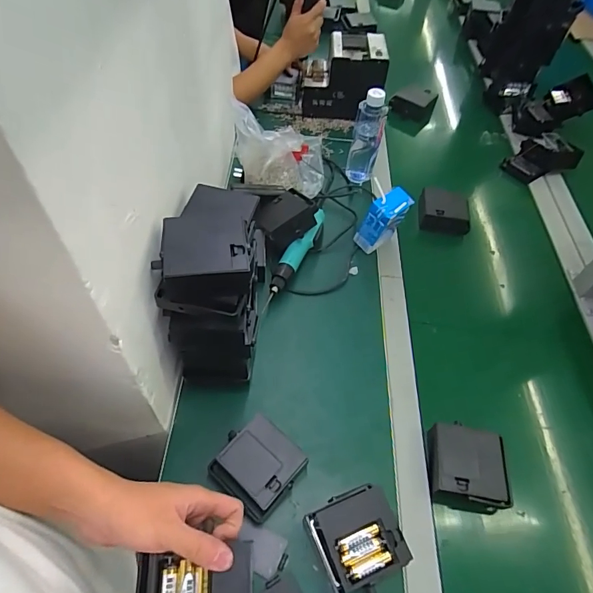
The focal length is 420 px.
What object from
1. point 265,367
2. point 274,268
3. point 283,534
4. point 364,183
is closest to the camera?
point 283,534

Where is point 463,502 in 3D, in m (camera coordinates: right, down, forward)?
(0.206, 0.256, 0.526)

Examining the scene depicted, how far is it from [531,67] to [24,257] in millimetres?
1196

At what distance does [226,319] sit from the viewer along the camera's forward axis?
0.45 m

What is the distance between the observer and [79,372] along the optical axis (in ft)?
1.38

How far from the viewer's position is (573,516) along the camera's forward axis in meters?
0.54

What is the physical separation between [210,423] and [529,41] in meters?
1.15

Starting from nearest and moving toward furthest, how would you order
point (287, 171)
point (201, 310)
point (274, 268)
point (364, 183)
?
point (201, 310) → point (274, 268) → point (287, 171) → point (364, 183)

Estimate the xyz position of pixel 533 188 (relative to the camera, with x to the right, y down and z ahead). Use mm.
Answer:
(527, -240, 954)

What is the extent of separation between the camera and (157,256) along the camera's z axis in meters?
0.45

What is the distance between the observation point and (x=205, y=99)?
2.628ft

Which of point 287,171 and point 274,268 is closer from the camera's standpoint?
point 274,268

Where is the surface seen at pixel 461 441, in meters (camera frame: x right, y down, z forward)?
(0.213, 0.188, 0.548)

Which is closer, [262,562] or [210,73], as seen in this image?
[262,562]

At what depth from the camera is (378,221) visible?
0.72 metres

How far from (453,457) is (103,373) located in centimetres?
42.9

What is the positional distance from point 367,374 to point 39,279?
45.5cm

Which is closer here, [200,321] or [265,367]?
[200,321]

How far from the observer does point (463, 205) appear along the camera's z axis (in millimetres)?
809

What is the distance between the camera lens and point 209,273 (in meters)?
0.41

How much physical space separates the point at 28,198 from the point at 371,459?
1.577 feet

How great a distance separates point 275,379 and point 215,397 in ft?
0.29

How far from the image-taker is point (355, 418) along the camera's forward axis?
22.99 inches
